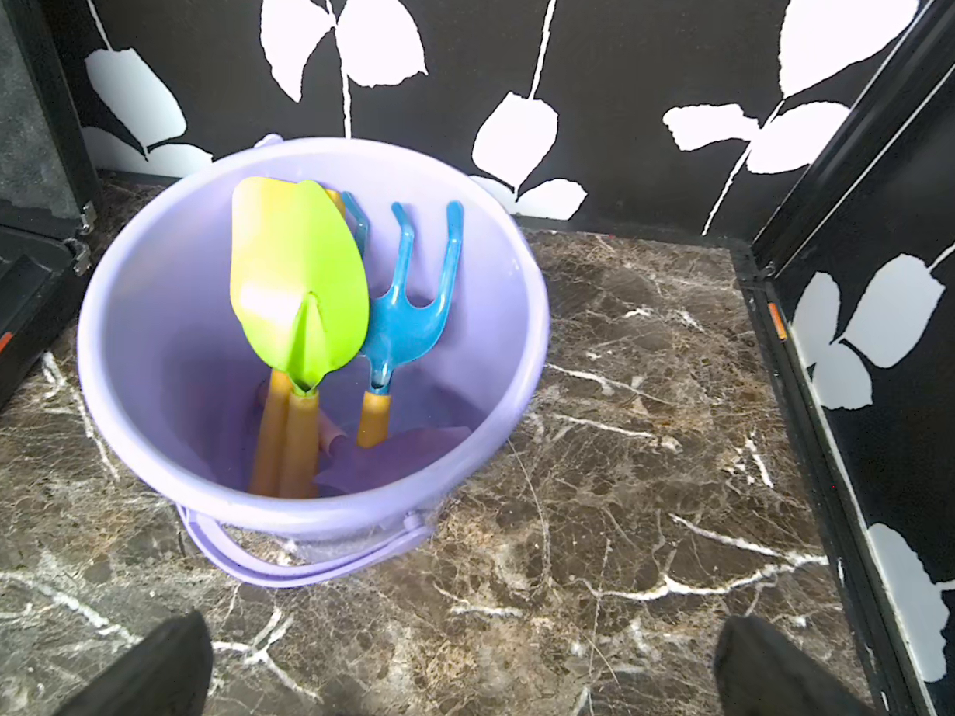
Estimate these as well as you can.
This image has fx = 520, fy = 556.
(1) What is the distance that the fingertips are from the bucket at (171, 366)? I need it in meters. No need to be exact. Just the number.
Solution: 0.24
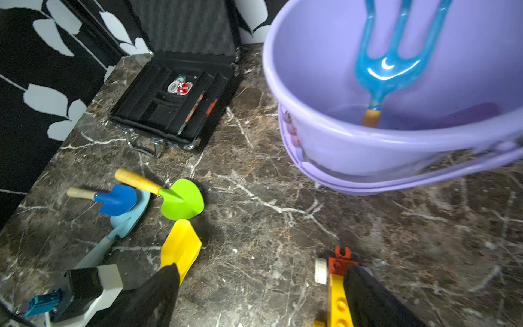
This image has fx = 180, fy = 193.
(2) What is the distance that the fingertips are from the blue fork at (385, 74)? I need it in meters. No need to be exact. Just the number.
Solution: 0.24
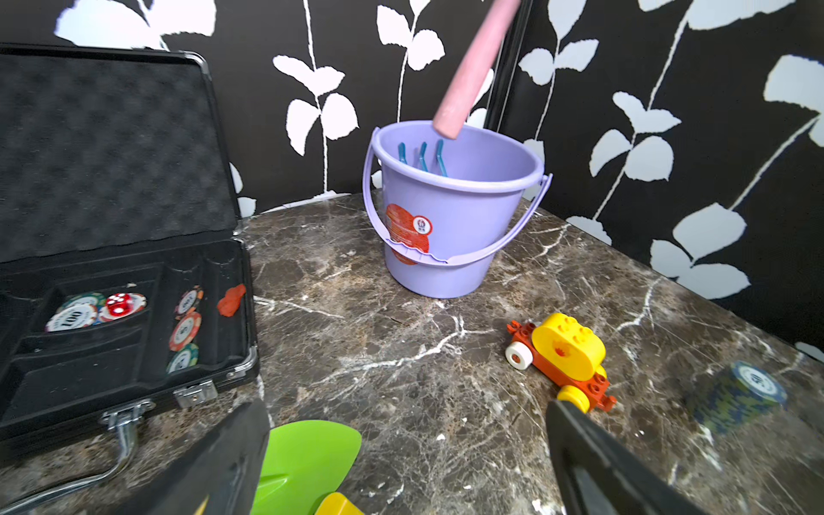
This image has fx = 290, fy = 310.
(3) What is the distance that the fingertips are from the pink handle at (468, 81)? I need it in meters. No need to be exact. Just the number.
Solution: 0.23
